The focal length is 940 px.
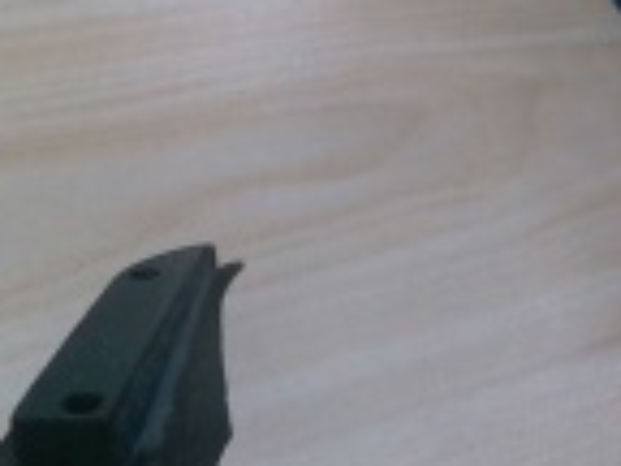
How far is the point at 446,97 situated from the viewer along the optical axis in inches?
8.02

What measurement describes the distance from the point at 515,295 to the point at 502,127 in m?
0.042

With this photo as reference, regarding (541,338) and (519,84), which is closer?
(541,338)

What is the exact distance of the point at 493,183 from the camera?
19.2cm

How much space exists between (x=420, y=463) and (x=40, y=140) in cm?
9.4

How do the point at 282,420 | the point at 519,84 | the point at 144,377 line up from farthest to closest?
the point at 519,84 → the point at 282,420 → the point at 144,377

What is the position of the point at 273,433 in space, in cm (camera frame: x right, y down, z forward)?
(-0.6, 3.3, 15.6)

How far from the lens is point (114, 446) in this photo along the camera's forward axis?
70 millimetres

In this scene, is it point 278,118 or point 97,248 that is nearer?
point 97,248

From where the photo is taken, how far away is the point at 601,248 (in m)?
0.186

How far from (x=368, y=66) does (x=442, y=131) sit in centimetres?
2.3

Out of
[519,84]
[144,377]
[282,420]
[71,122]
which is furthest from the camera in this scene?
[519,84]

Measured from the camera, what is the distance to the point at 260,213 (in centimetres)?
18.0

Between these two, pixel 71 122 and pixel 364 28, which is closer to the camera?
pixel 71 122

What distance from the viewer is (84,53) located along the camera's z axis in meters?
0.196

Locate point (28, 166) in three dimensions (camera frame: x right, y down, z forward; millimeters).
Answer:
(-53, -12, 179)

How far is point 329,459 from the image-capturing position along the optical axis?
0.154m

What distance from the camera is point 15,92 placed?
18.8cm

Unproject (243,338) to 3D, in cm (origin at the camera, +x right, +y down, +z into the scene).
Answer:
(-1.1, 1.9, 16.5)

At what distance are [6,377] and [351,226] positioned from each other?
0.068 metres

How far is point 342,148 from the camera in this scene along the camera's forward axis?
19.1cm

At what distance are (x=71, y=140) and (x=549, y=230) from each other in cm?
9.6

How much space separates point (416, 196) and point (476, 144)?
0.021 meters
